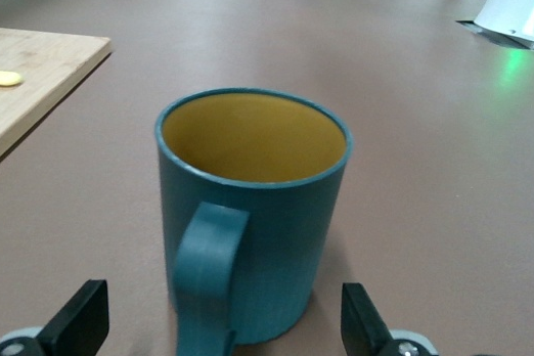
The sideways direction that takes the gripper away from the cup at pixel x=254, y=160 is left.
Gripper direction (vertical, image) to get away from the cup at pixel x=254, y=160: down.
